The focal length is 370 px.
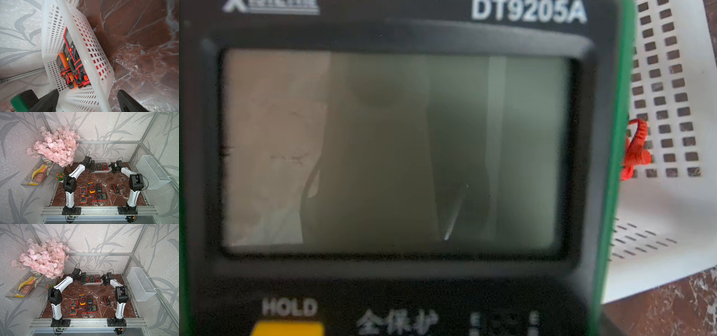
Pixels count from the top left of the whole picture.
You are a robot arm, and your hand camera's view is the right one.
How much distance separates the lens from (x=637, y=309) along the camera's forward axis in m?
0.407

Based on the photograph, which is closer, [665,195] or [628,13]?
[628,13]

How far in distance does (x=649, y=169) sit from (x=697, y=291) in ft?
0.633

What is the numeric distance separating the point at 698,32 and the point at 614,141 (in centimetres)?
29.1

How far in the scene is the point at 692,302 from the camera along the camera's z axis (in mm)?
448

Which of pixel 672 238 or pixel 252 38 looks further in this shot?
pixel 672 238

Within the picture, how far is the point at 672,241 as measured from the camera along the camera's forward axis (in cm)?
28.4

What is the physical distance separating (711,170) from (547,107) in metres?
0.291

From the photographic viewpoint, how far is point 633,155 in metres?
0.304

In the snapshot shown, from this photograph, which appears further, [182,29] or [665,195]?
[665,195]

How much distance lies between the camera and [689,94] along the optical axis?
0.999 feet

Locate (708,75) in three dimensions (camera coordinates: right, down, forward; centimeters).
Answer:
(18.6, -6.6, 29.7)

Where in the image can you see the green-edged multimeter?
(392,146)

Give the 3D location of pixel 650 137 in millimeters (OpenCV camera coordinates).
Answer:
(157, -27, 325)

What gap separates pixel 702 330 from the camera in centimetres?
45.2

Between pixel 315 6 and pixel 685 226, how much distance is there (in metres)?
0.312

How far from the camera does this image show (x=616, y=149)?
6.9 centimetres

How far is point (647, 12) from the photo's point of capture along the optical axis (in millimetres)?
314
